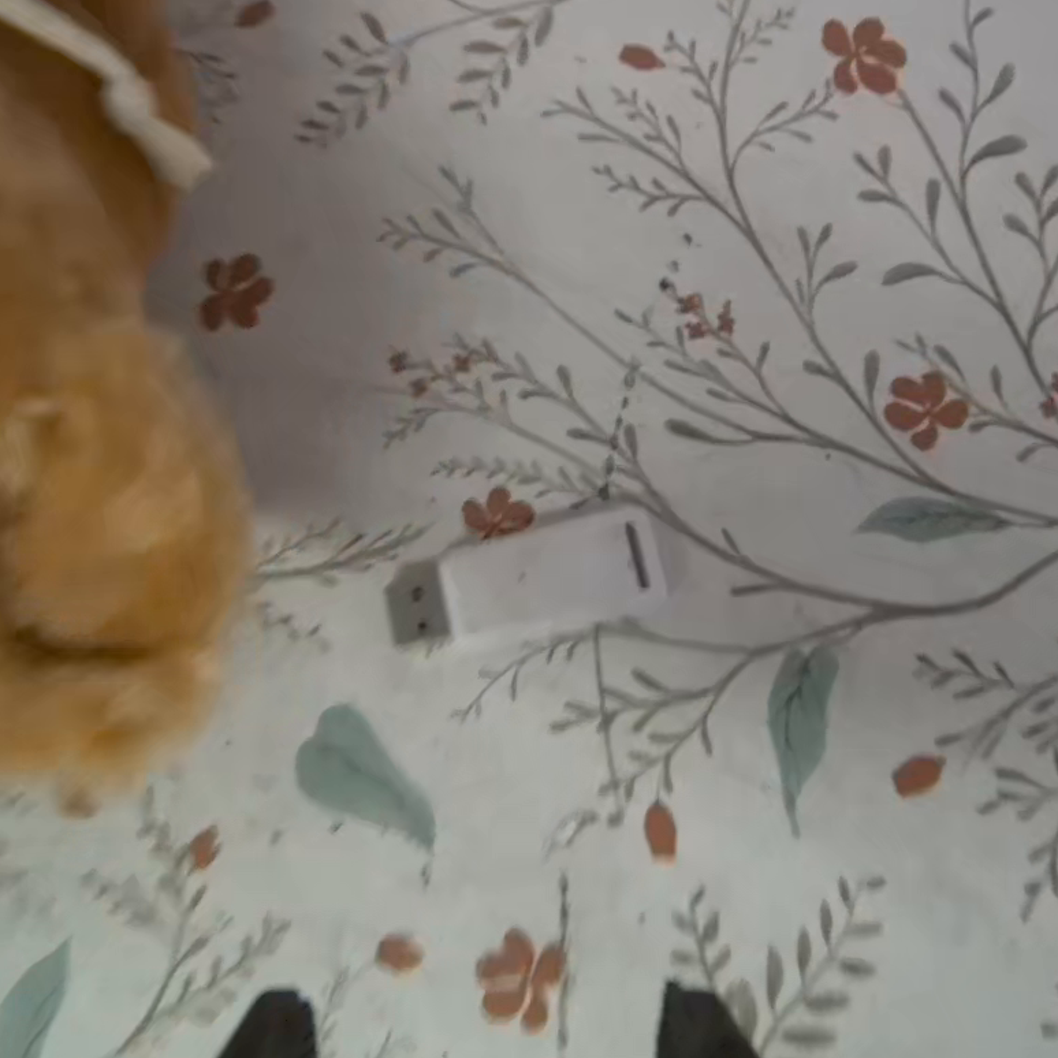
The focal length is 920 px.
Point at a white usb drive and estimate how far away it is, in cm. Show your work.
Pixel: (525, 577)
Edge pixels: (385, 597), (669, 554)
Size in pixels = √((669 - 385)² + (597 - 554)²) = 287 px
True size ≈ 5.7 cm
Distance = focal length · true size / size in pixels = 920 · 5.7 / 287 = 18.3 cm
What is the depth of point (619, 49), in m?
0.205
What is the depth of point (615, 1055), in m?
0.170
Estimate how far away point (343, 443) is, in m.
0.191
